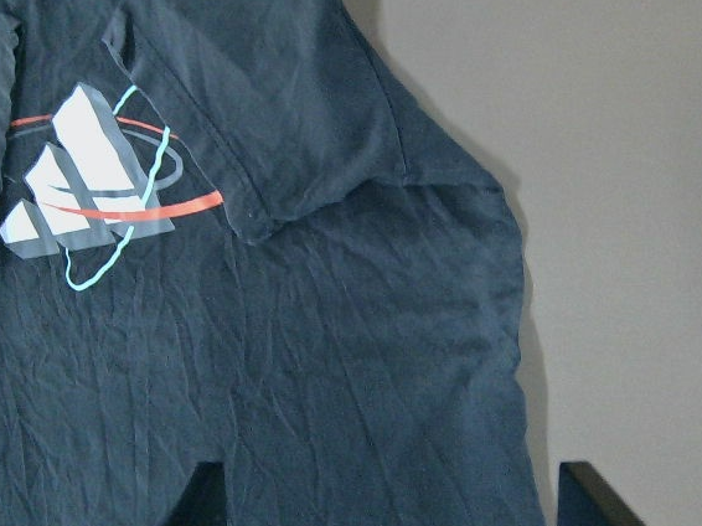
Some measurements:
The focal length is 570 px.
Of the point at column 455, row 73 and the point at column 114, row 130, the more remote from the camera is the point at column 114, row 130.
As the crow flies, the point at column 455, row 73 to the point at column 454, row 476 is 0.212 m.
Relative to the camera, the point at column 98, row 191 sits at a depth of 0.389 m.
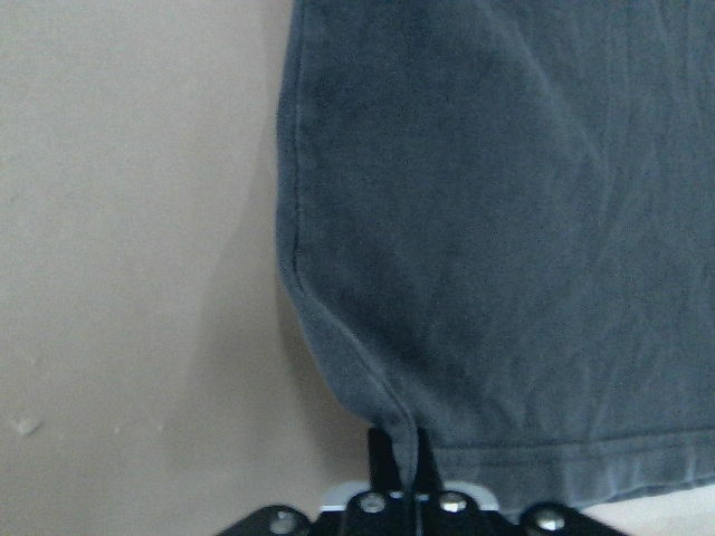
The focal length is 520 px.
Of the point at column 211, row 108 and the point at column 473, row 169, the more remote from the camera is the point at column 473, row 169.
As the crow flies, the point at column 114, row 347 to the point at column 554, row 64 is 0.185 m.
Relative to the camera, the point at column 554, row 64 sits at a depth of 0.202 m.
